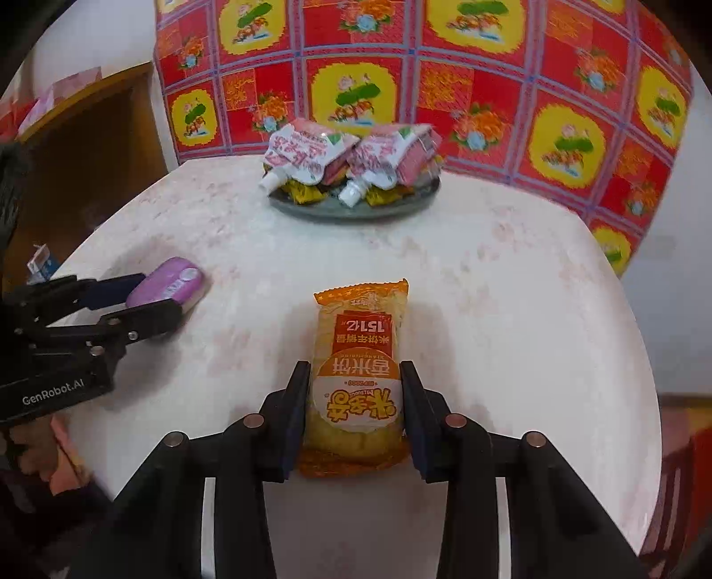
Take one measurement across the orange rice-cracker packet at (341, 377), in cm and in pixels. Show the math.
Actual span ≈ 3.4 cm
Endpoints: (311, 378), (399, 377)
Span in pixels = √((399 - 311)² + (378 - 377)²) = 88 px
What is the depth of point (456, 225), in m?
0.21
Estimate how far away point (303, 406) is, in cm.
9.4
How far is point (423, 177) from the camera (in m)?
0.21
